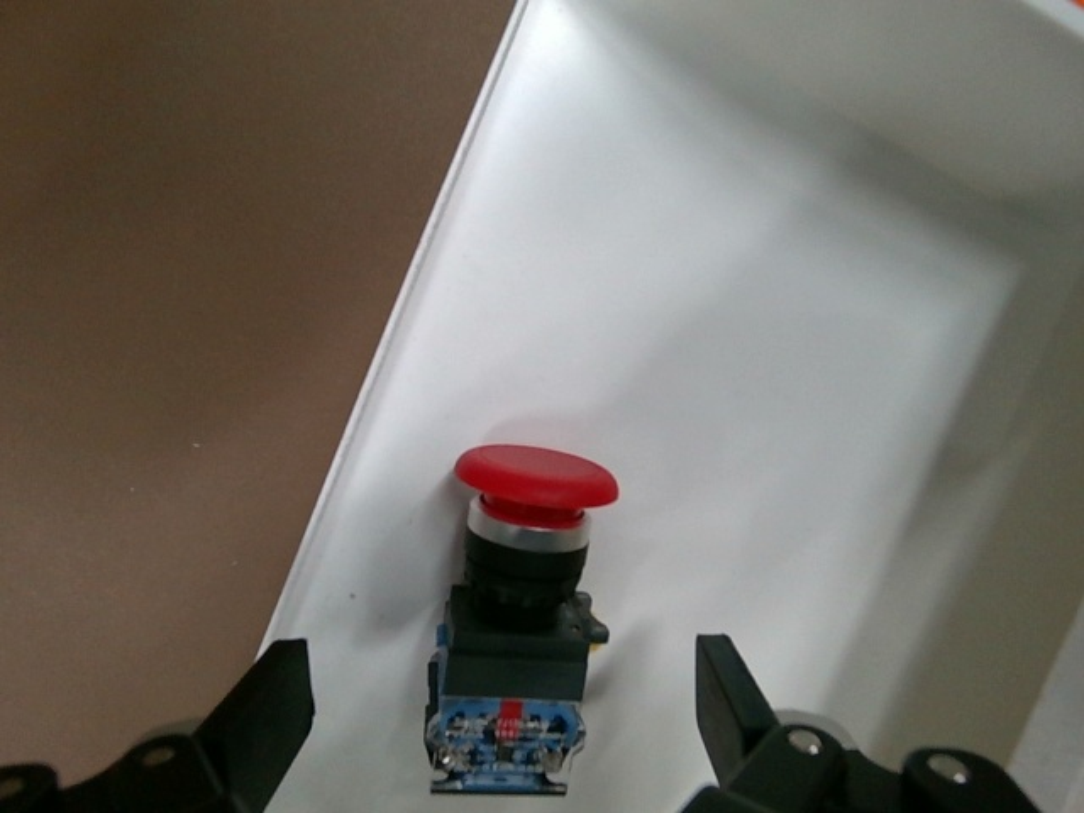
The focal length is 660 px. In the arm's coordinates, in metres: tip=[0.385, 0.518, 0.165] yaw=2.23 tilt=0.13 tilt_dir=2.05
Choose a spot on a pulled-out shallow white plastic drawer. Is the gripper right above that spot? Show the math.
Pulled-out shallow white plastic drawer: pixel (763, 390)
Where the gripper would land: (502, 647)
Error right in the image: about 0.074 m
Error up in the image: about 0.061 m
Image right, in the arm's axes = (cos(yaw), sin(yaw)) = (cos(2.23), sin(2.23)) = (-0.612, 0.790)
Image up, in the arm's axes = (-sin(yaw), cos(yaw)) = (-0.790, -0.612)
Move = error right * image right + error up * image up = 0.074 * (-0.612, 0.790) + 0.061 * (-0.790, -0.612) = (-0.093, 0.021) m
Target = tip + move = (0.385, 0.518) + (-0.093, 0.021) = (0.292, 0.539) m
Length of the move = sqrt((-0.093)^2 + 0.021^2) = 0.095 m
Lined up (within 0.02 m)? 0.095 >= 0.02, so no
